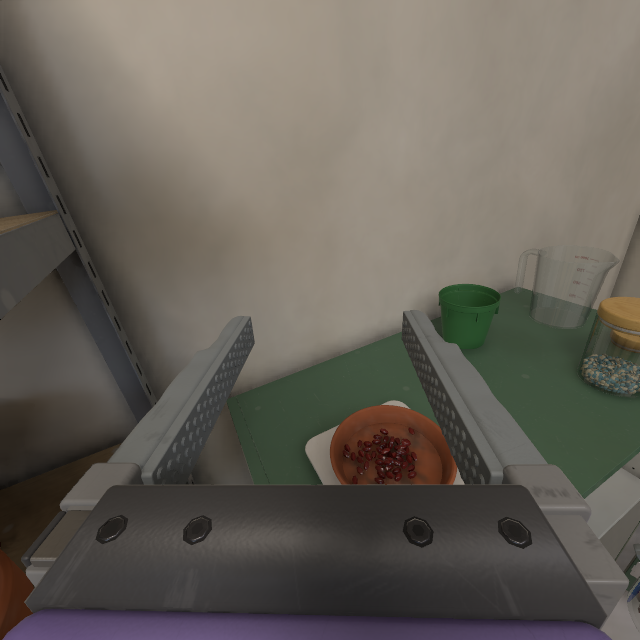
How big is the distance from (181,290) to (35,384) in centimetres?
23.1

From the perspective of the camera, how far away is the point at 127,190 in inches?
15.42

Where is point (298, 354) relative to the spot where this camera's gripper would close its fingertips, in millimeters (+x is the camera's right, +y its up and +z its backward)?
(-46, -64, -441)

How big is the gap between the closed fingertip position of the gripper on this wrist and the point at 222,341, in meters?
0.06

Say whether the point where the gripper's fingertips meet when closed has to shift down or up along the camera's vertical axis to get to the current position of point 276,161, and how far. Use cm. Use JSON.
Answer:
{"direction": "up", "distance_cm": 23.9}

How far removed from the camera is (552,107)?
66.5 cm

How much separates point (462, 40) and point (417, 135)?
0.523 feet

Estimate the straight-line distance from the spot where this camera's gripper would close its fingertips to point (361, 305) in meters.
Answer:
0.47

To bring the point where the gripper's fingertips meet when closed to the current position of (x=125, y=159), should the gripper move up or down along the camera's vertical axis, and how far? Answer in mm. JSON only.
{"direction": "up", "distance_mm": 202}

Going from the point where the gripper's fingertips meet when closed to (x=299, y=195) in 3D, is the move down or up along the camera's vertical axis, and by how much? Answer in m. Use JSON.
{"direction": "up", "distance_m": 0.203}

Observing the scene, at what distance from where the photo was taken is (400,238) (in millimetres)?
614

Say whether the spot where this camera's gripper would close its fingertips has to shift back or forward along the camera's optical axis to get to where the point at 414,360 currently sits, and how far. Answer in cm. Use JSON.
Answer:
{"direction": "back", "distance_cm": 2.8}

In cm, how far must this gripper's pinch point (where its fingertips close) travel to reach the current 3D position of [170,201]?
36.2

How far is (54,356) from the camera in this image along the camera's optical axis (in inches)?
16.70

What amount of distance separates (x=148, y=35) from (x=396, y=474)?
57.6 centimetres

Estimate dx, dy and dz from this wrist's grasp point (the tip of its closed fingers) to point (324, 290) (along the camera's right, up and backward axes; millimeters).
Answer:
(5, 59, -412)

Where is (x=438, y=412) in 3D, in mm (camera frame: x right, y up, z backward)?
(42, -33, -109)

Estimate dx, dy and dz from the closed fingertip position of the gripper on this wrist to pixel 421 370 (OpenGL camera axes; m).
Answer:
(0.039, -0.017, 0.039)

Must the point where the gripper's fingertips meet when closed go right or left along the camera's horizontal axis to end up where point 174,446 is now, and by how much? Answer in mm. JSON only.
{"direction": "left", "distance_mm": 44}

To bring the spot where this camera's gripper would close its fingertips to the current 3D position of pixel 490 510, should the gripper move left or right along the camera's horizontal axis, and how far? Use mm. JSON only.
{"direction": "right", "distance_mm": 26}
